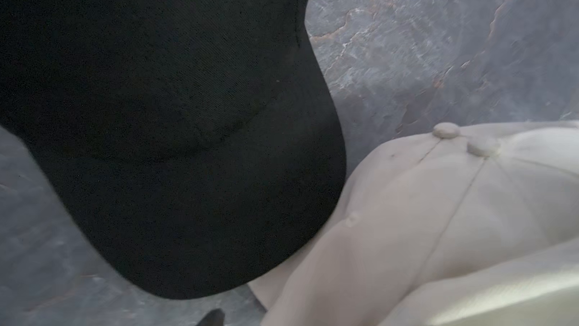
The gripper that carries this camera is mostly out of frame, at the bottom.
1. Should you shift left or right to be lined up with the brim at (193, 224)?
left
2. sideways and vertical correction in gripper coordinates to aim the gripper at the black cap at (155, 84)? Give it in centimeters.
left: 6.7, up: 7.7
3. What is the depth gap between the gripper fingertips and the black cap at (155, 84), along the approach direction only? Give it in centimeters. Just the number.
5.1
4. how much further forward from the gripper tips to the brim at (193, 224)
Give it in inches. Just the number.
2.2
